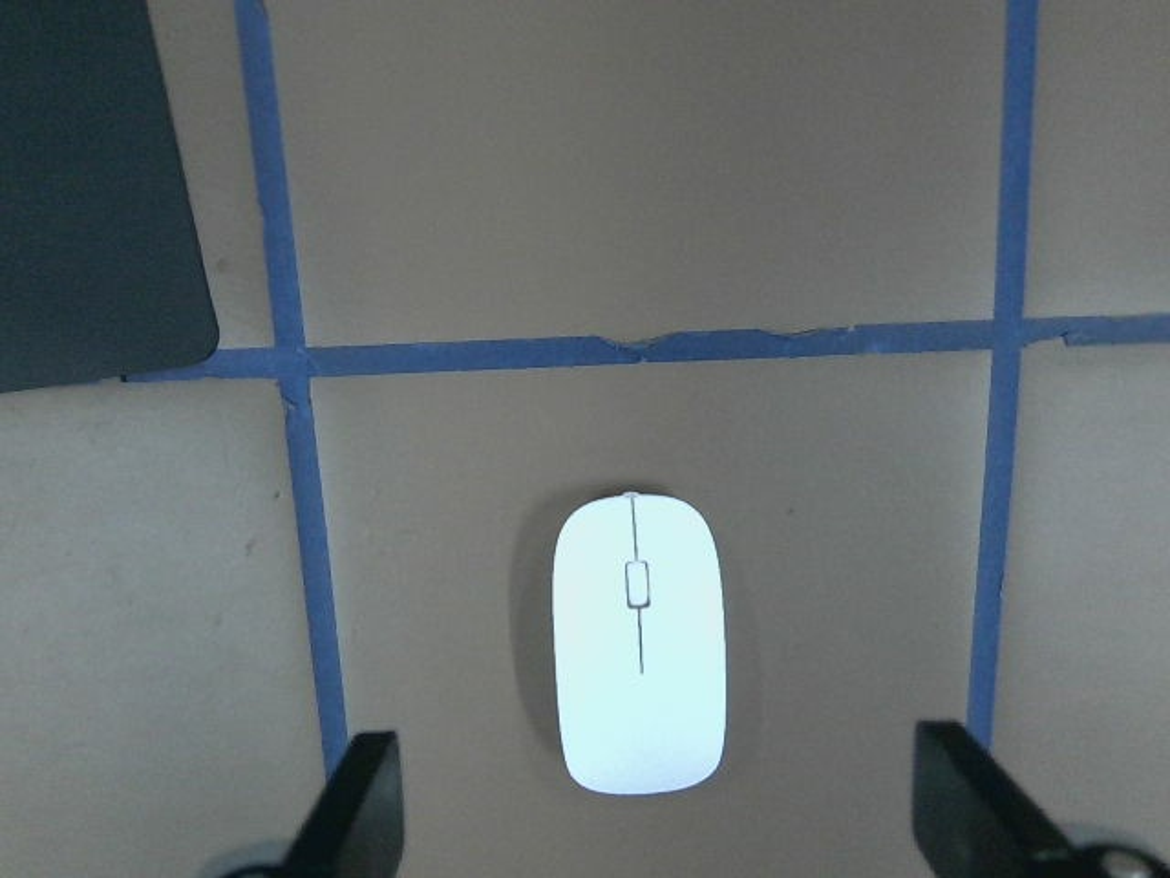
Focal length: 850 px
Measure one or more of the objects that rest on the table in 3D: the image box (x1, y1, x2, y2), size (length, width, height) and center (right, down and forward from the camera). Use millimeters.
1. white computer mouse: [552, 492, 726, 794], [109, 56, 23], [18, 72, 292] mm

